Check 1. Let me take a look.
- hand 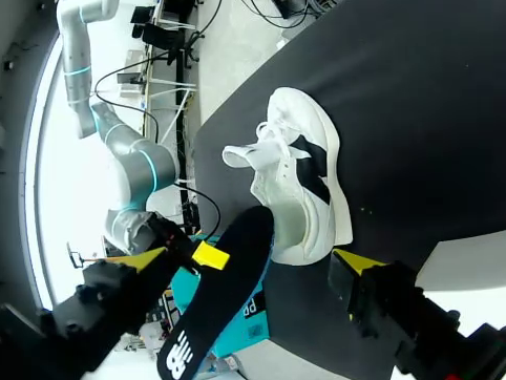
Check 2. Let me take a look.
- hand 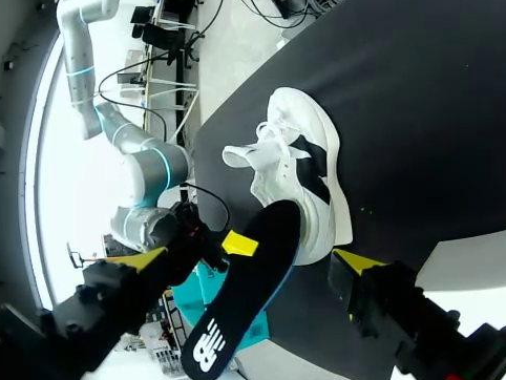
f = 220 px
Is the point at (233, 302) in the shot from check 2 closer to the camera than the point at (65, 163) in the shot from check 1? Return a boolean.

true

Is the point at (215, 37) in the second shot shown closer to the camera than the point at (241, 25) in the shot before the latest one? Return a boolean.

false

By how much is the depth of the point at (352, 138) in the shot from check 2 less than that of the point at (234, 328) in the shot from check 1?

15.9 cm

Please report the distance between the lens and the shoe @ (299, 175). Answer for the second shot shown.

approximately 29.3 cm

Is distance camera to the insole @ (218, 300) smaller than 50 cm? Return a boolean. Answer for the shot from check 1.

true

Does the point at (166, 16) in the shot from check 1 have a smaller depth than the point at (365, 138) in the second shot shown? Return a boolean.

false

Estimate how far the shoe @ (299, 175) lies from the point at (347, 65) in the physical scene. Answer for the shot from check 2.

approximately 19.5 cm

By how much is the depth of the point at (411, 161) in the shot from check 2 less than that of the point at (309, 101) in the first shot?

9.0 cm

